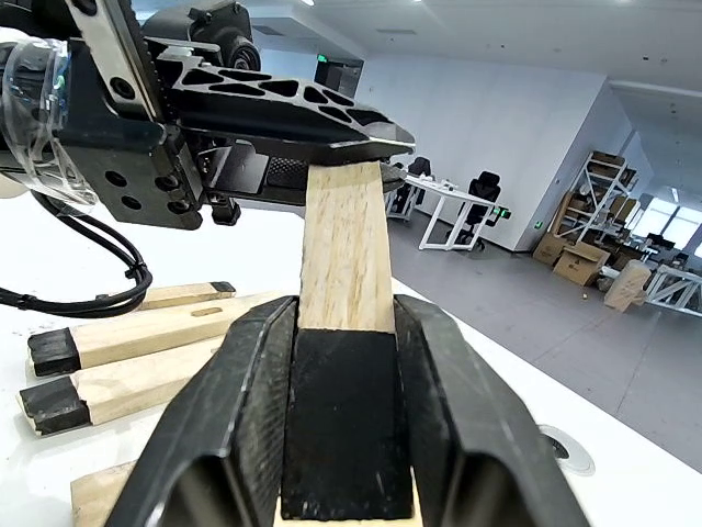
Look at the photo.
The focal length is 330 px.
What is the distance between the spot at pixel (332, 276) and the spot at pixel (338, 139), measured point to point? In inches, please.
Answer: 1.9 in
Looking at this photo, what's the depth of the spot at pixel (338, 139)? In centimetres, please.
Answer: 11.2 cm
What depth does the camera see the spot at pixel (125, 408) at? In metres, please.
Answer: 0.224 m
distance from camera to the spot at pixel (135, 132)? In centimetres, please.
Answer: 10.4 cm
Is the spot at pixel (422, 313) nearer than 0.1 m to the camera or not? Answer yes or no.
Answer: Yes
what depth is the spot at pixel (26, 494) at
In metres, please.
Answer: 0.179 m
